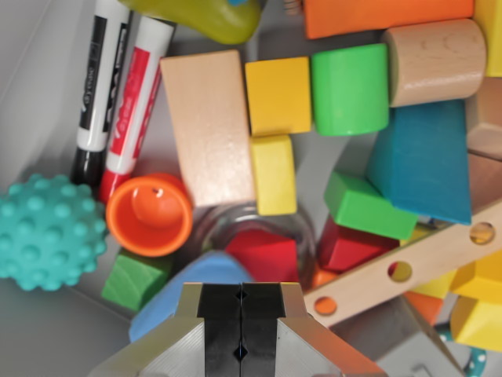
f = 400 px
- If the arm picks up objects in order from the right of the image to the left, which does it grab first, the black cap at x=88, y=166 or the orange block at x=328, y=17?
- the orange block
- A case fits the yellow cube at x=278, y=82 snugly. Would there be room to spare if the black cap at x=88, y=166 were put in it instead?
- yes
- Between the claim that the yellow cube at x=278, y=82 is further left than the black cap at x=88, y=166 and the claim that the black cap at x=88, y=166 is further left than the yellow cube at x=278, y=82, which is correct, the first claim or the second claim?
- the second claim
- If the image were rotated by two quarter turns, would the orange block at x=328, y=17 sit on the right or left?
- left
